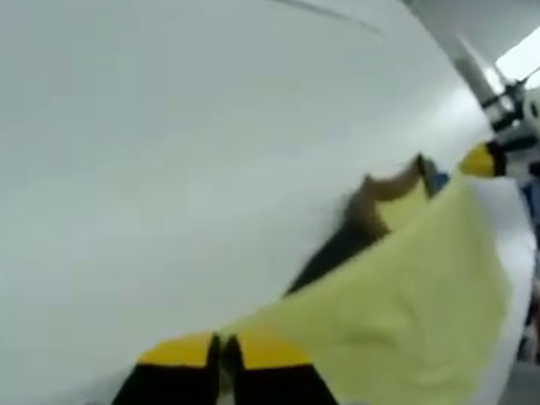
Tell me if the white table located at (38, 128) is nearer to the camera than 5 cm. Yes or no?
No.

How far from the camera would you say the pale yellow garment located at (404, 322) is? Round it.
18 cm.

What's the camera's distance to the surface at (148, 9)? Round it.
18 cm.

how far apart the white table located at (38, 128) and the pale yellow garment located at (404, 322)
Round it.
24 cm.

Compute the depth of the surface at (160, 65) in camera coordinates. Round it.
16 cm.

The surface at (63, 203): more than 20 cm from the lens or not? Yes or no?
No.

